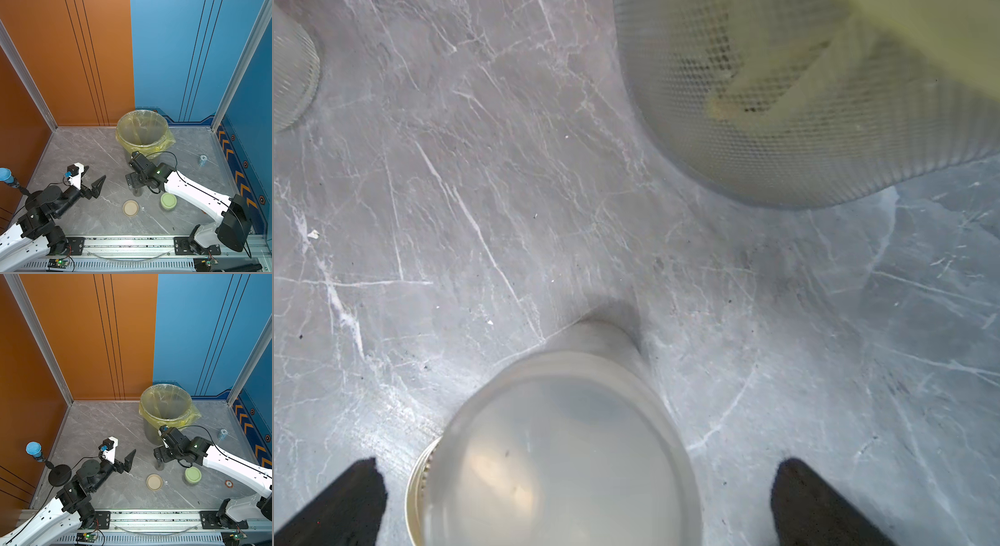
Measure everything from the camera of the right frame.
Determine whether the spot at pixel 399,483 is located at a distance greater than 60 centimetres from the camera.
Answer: No.
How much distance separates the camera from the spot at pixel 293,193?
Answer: 25.6 centimetres.
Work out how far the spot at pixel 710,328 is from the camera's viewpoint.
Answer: 26.4 centimetres.
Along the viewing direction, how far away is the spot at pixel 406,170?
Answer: 26.0 centimetres.
